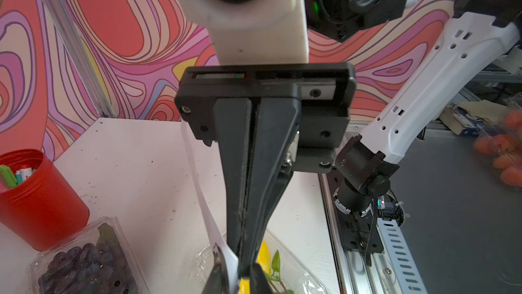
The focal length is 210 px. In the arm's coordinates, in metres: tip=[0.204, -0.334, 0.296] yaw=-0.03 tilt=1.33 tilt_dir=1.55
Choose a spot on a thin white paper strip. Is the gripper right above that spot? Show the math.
Thin white paper strip: at (228, 262)
Where the gripper would land: (236, 276)
Offset right in the image ≈ -0.003 m
Offset up in the image ≈ 0.001 m
Image right, in the arm's axes = (cos(yaw), sin(yaw)) = (cos(-0.03), sin(-0.03)) = (1.000, -0.030)
Image up, in the arm's axes = (-sin(yaw), cos(yaw)) = (0.030, 1.000)
Move = offset right × image right + offset up × image up = -0.003 × (1.000, -0.030) + 0.001 × (0.030, 1.000) = (-0.003, 0.001) m
New position = tip + move = (0.204, -0.334) + (-0.003, 0.001) = (0.201, -0.333) m
Length of the move = √((-0.003)² + 0.001²) = 0.003 m
Lined up (within 0.02 m)? 0.003 < 0.02, so yes
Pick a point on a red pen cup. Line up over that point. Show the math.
Red pen cup: at (30, 206)
Where the gripper would land: (236, 276)
Offset right in the image ≈ -0.341 m
Offset up in the image ≈ 0.174 m
Image right, in the arm's axes = (cos(yaw), sin(yaw)) = (cos(-0.03), sin(-0.03)) = (1.000, -0.030)
Image up, in the arm's axes = (-sin(yaw), cos(yaw)) = (0.030, 1.000)
Move = offset right × image right + offset up × image up = -0.341 × (1.000, -0.030) + 0.174 × (0.030, 1.000) = (-0.336, 0.184) m
New position = tip + move = (0.204, -0.334) + (-0.336, 0.184) = (-0.132, -0.150) m
Length of the move = √((-0.336)² + 0.184²) = 0.383 m
Lined up before the move (within 0.02 m)? 0.383 ≥ 0.02, so no
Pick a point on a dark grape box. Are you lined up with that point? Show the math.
Dark grape box: at (128, 265)
Where the gripper would land: (236, 276)
Offset right in the image ≈ -0.171 m
Offset up in the image ≈ 0.106 m
Image right, in the arm's axes = (cos(yaw), sin(yaw)) = (cos(-0.03), sin(-0.03)) = (1.000, -0.030)
Image up, in the arm's axes = (-sin(yaw), cos(yaw)) = (0.030, 1.000)
Move = offset right × image right + offset up × image up = -0.171 × (1.000, -0.030) + 0.106 × (0.030, 1.000) = (-0.168, 0.111) m
New position = tip + move = (0.204, -0.334) + (-0.168, 0.111) = (0.036, -0.223) m
Length of the move = √((-0.168)² + 0.111²) = 0.201 m
Lined up (within 0.02 m)? 0.201 ≥ 0.02, so no
